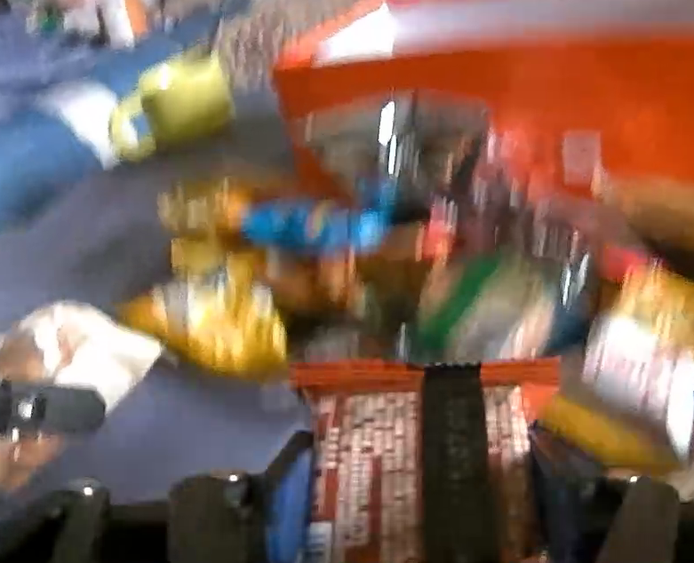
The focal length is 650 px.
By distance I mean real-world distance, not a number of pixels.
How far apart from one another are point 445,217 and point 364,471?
198 mm

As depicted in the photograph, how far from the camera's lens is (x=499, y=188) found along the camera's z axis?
0.998 feet

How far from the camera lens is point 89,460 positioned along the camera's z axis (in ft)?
0.968

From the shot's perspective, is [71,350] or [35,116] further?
[35,116]

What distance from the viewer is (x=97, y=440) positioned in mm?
307

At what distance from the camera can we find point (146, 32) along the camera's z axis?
1.314 metres

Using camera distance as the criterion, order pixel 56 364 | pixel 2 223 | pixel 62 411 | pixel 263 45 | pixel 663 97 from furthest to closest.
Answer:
1. pixel 263 45
2. pixel 2 223
3. pixel 663 97
4. pixel 56 364
5. pixel 62 411

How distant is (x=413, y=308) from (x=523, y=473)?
0.492 feet

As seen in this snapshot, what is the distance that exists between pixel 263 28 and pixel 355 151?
3.015ft

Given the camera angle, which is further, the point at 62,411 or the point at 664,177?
the point at 664,177

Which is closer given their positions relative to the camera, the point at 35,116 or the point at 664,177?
the point at 664,177

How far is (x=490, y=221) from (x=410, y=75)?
0.370 ft

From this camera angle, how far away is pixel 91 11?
1.478m

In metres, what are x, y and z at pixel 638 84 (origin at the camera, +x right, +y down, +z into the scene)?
(0.144, -0.099, 0.298)

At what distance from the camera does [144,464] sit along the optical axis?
0.932 feet

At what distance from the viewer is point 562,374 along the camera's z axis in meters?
0.228

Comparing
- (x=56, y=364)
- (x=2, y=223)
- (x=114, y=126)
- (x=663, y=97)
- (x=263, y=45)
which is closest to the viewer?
(x=56, y=364)

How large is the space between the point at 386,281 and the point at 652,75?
6.68 inches

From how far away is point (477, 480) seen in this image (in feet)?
0.379

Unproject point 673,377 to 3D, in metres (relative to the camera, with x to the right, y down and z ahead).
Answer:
(0.113, 0.034, 0.210)

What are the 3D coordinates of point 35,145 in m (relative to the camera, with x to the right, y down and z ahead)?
(-0.513, -0.220, 0.983)

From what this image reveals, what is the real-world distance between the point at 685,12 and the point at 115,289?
443 millimetres

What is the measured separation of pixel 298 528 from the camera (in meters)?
0.112
